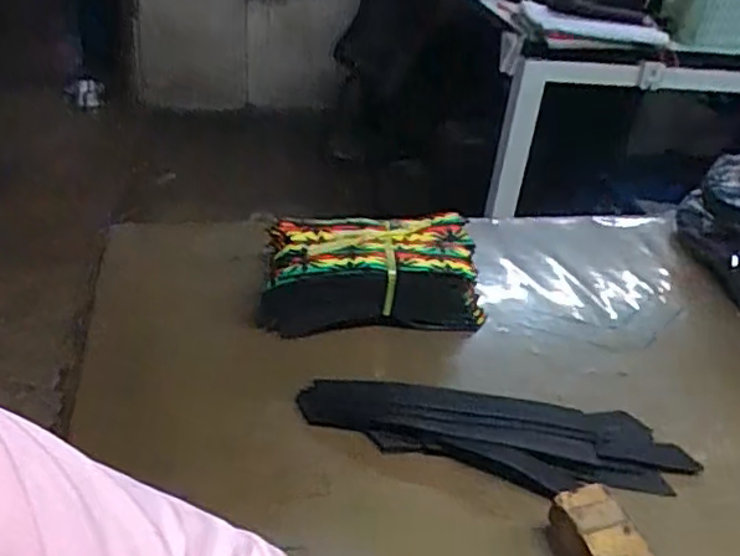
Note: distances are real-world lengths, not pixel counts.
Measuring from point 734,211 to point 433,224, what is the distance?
34.2 centimetres

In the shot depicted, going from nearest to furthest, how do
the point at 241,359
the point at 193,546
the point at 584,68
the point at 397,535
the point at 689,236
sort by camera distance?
the point at 193,546
the point at 397,535
the point at 241,359
the point at 689,236
the point at 584,68

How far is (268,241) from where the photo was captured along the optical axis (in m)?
0.722

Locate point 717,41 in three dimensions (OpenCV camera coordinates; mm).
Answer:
(760, -518, 1604)

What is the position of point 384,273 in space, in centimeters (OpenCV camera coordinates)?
(1.2, -0.4, 63.1)

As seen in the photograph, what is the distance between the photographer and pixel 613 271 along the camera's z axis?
831mm

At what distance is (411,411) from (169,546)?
0.975ft

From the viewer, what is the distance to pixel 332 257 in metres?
0.641

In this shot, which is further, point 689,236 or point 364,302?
point 689,236

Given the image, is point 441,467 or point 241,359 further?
point 241,359

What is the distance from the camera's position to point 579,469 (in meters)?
0.524

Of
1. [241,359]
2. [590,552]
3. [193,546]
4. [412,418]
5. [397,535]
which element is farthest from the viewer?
[241,359]

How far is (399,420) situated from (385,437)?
0.054 feet

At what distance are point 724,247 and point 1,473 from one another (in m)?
0.756

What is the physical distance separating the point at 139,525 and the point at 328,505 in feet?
0.859

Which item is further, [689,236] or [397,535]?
[689,236]

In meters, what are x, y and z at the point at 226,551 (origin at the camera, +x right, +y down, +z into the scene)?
(-0.055, 0.105, 0.280)

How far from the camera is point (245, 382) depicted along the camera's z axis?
1.936 feet

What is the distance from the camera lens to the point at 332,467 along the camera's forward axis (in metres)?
0.519

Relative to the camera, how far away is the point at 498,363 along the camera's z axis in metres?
0.635

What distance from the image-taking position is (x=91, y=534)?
0.240m

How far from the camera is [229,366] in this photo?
2.004 feet

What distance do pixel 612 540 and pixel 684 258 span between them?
0.469 metres
